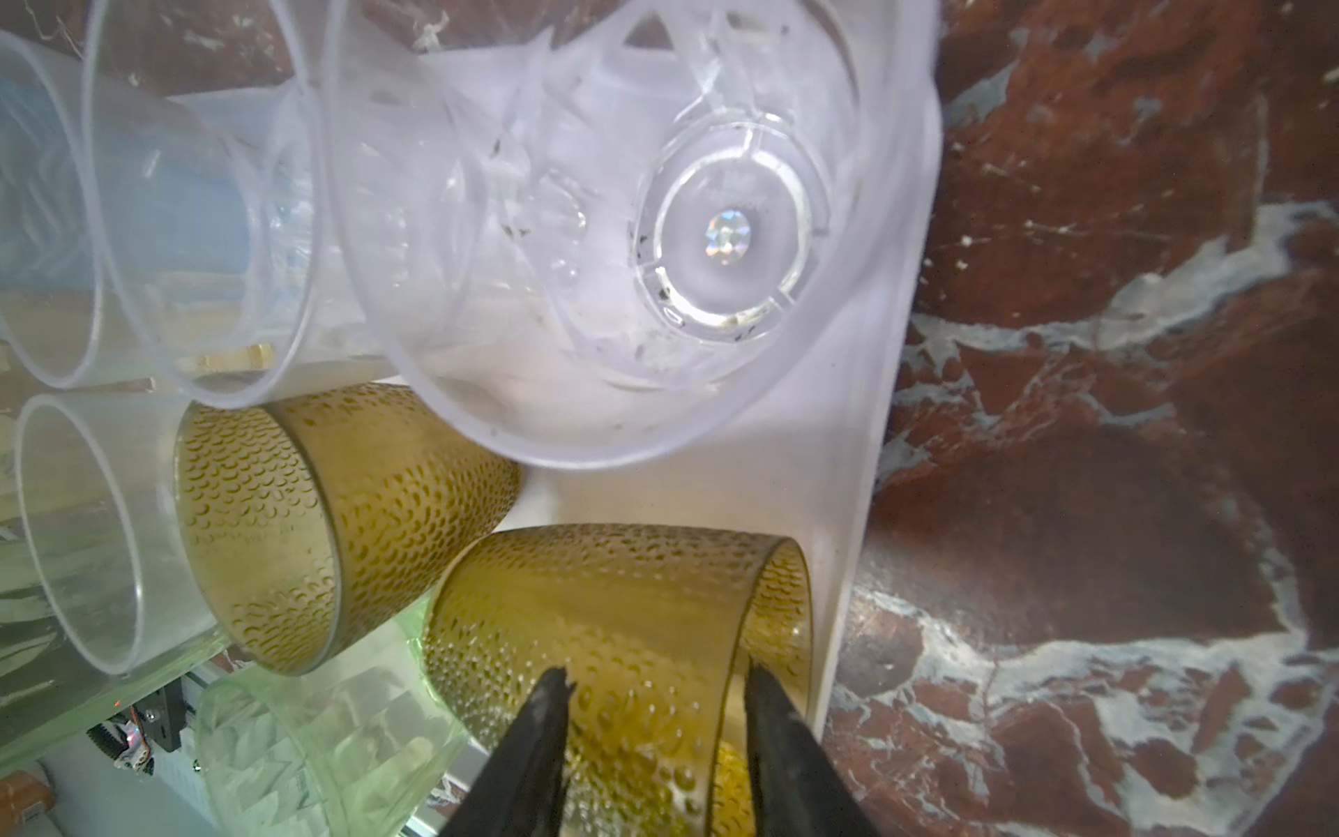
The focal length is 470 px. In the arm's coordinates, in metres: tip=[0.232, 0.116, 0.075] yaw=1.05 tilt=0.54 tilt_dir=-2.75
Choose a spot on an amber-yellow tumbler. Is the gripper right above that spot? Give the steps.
Amber-yellow tumbler: pixel (662, 736)
Going straight down, the gripper lands at: (646, 691)
Error right in the picture ~ 0.009 m
Error up in the picture ~ 0.003 m
Picture right, in the arm's axes = (cos(yaw), sin(yaw)) = (cos(1.05), sin(1.05)) = (0.498, 0.867)
Picture up, in the arm's axes = (-sin(yaw), cos(yaw)) = (-0.867, 0.498)
Move = error right * picture right + error up * picture up = 0.009 * (0.498, 0.867) + 0.003 * (-0.867, 0.498) = (0.002, 0.009) m
Target = tip + move = (0.232, 0.116) + (0.002, 0.009) = (0.234, 0.125) m
Distance to move = sqrt(0.002**2 + 0.009**2) = 0.009 m
Lined up (within 0.02 m)? 0.009 < 0.02, so yes
